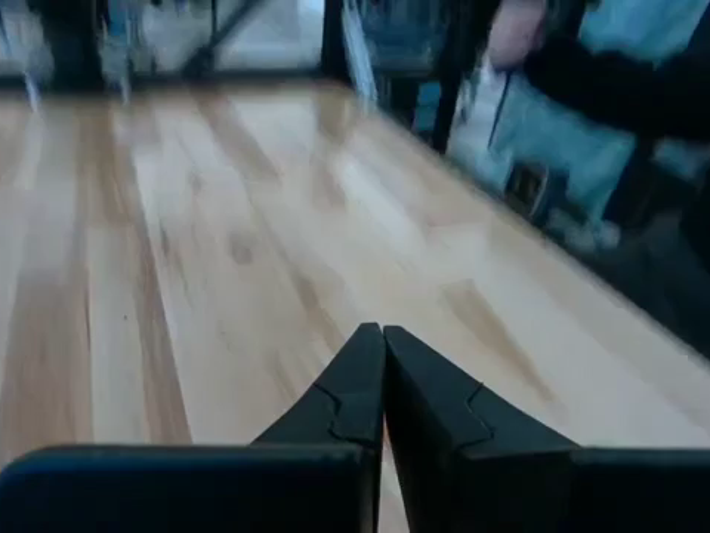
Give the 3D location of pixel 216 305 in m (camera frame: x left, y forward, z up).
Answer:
(0.088, 0.301, -0.025)

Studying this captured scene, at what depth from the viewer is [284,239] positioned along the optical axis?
0.369 metres

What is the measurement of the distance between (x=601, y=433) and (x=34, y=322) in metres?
0.324

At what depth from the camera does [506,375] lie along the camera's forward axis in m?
0.285

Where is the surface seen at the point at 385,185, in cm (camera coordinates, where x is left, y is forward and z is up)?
(-2.8, 45.6, 7.6)

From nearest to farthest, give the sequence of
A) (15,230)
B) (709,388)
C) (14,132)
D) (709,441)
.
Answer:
(709,441)
(709,388)
(15,230)
(14,132)

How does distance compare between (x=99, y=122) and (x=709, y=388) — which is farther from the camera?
(x=99, y=122)

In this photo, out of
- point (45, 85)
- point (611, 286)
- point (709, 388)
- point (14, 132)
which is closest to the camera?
point (709, 388)

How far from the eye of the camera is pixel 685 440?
0.861 ft

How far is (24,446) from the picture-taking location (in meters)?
0.211

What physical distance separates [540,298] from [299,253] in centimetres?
17.7

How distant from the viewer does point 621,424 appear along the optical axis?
10.48 inches

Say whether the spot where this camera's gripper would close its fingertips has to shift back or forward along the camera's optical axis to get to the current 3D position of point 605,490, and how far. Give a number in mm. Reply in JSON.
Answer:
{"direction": "back", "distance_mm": 74}

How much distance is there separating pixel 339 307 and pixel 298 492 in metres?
0.280

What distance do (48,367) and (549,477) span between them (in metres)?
0.277

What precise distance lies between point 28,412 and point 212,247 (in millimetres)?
158

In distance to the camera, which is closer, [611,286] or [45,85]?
[611,286]

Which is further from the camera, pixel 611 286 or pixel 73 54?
pixel 73 54

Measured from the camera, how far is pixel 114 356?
10.18 inches

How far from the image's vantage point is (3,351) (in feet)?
0.824

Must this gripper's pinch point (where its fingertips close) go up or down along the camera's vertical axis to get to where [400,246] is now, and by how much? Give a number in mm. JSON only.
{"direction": "up", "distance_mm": 36}

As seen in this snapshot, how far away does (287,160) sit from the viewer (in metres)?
0.475

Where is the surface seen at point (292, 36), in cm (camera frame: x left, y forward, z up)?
(9.7, 72.6, 35.0)

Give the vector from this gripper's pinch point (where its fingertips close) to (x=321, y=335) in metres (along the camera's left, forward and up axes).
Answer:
(0.026, 0.183, -0.022)

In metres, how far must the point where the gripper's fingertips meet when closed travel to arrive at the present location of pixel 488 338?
0.215

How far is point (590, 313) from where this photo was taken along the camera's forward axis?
341mm

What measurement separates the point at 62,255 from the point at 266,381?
17.9cm
